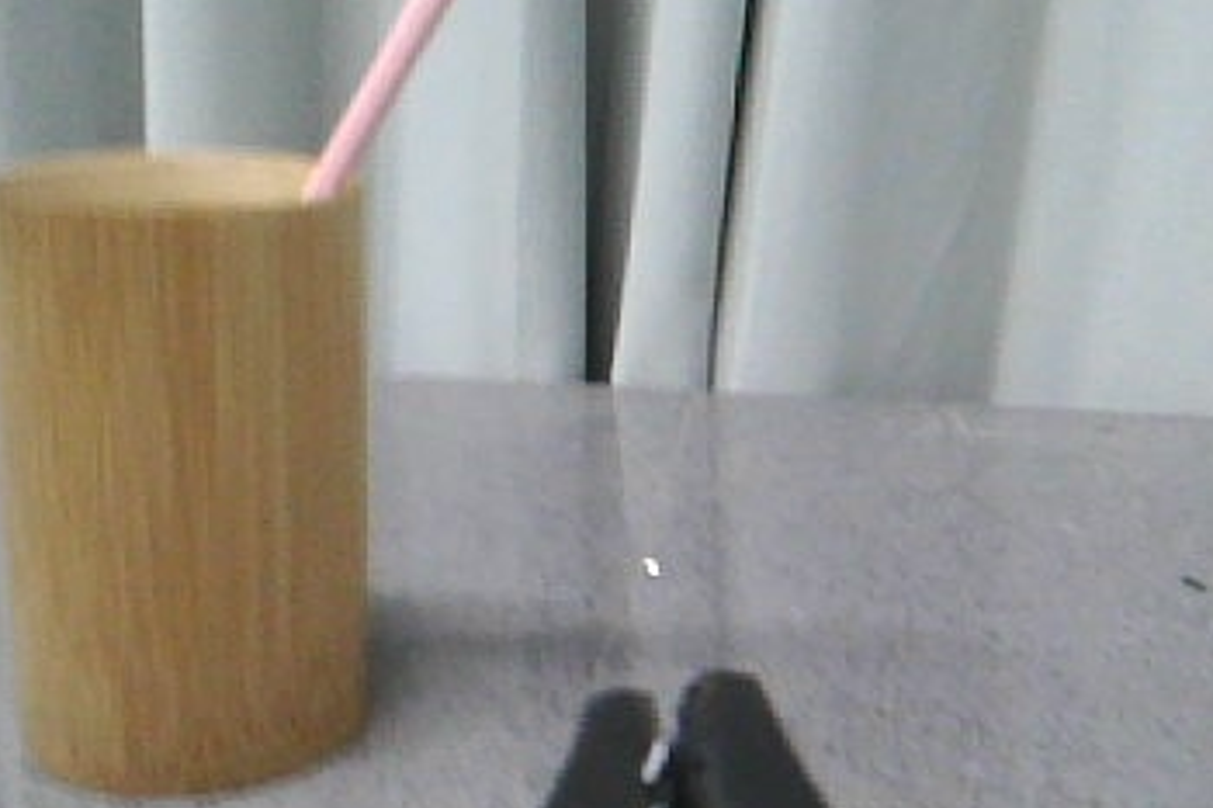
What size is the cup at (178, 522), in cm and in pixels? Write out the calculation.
Physical span ~ 15.0 cm
Endpoints: (170, 155), (184, 793)
Apparent span = sqrt((184 - 170)**2 + (793 - 155)**2) = 638 px
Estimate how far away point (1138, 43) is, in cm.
68.8
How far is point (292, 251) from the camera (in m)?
0.355
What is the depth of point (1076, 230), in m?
0.718
